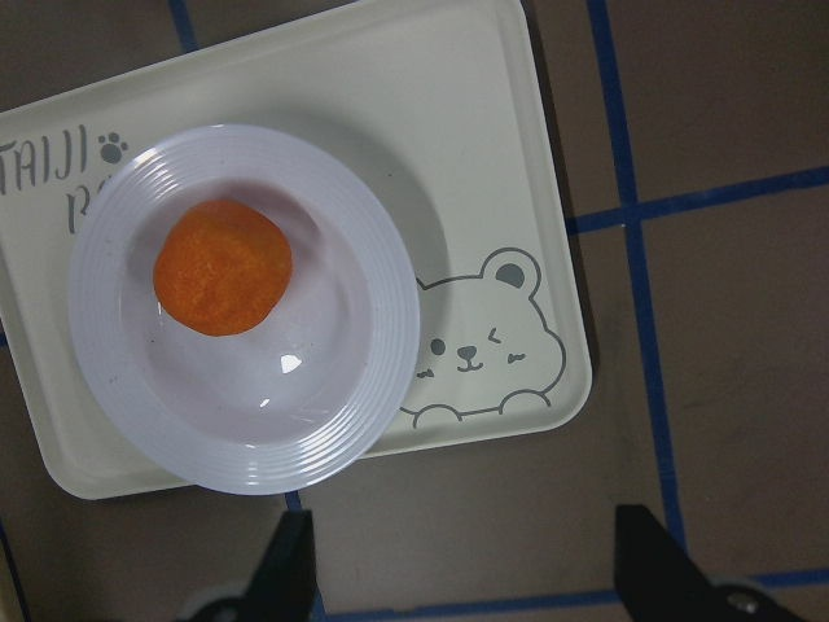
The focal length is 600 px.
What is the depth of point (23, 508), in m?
0.447
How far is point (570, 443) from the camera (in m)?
0.372
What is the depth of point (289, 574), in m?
0.121
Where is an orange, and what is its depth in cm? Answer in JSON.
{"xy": [223, 264], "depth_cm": 30.6}
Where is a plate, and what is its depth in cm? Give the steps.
Position in the image: (261, 411)
Edge pixels: (244, 126), (244, 493)
Apparent size = 493 - 126 = 367 px
Physical size: about 22.6 cm
Depth = focal length * physical size / apparent size = 600 * 22.6 / 367 = 36.9 cm
